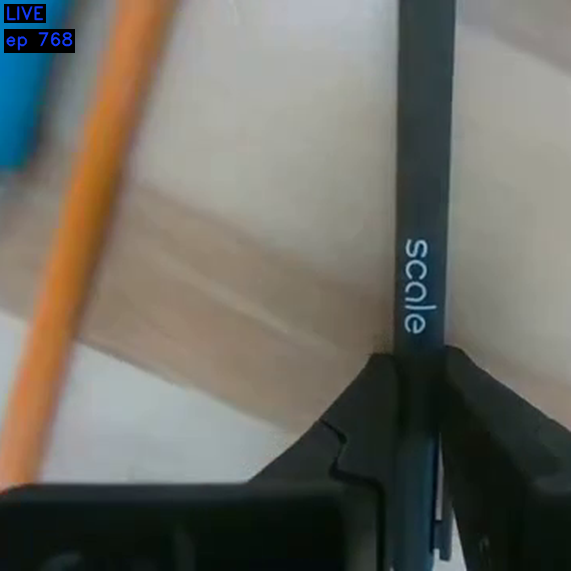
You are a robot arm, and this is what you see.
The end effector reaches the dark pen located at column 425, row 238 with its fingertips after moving 0.0 centimeters right, 3.2 centimeters up and 0.7 centimeters back.
